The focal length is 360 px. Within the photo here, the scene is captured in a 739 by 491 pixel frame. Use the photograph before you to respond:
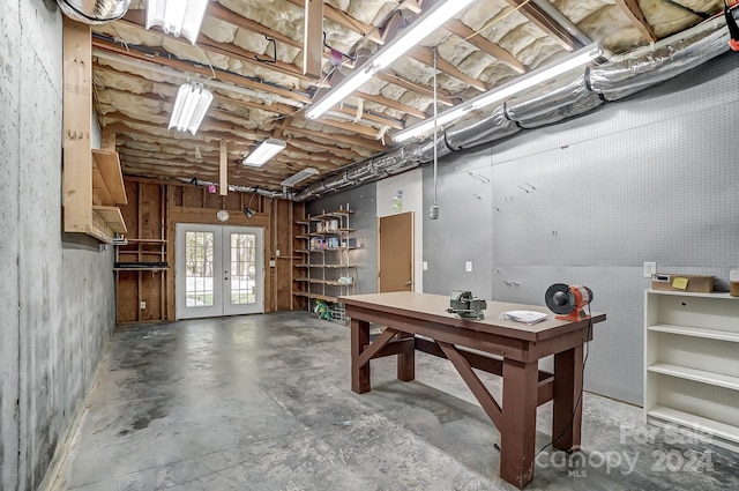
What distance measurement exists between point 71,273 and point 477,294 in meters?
4.07

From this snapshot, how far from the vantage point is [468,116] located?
432cm

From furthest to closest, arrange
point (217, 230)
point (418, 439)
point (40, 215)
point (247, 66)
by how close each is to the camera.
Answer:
point (217, 230) → point (247, 66) → point (418, 439) → point (40, 215)

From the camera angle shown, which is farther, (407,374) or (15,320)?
(407,374)

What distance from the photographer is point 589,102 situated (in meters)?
3.14

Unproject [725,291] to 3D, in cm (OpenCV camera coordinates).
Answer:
(258, 33, 259)

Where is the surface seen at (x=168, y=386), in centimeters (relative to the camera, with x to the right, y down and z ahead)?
(-205, 143, 363)

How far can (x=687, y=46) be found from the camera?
252cm

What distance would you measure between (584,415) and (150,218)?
314 inches

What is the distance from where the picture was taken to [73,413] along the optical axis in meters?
2.67

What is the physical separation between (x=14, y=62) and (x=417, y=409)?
10.9 ft

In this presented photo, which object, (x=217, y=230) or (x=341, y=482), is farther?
(x=217, y=230)

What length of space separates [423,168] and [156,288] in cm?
598

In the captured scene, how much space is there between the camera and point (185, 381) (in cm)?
377

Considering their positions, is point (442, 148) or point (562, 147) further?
point (442, 148)

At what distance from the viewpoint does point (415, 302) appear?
10.3 ft

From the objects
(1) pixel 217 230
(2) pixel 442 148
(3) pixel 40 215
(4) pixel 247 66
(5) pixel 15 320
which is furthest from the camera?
(1) pixel 217 230

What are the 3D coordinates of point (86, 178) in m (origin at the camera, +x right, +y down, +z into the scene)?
(-1.96, -0.46, 2.47)

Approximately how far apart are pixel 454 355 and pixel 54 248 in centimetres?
267

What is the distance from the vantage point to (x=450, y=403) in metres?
3.17

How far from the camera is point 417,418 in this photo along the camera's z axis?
2881 mm

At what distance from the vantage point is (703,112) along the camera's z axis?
2711 mm

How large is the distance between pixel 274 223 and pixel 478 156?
565cm
